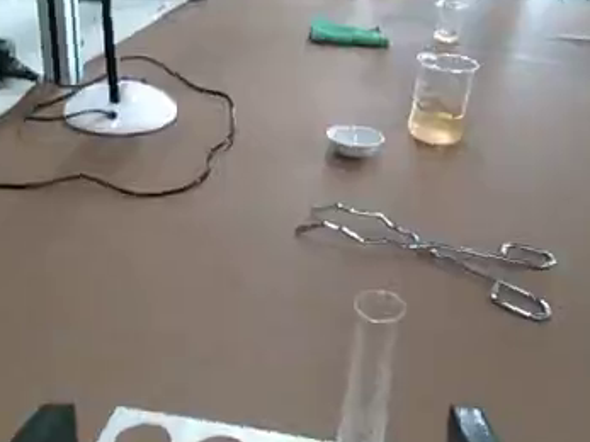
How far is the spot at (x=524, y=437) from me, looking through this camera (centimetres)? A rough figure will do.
41 cm.

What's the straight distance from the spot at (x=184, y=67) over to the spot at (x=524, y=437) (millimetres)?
783 mm.

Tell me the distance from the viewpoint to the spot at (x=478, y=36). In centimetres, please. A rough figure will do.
133 cm.

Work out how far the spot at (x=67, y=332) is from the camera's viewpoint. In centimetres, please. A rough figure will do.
47 cm.

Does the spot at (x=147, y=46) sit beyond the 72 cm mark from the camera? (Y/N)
Y.

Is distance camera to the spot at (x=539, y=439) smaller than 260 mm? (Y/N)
N.

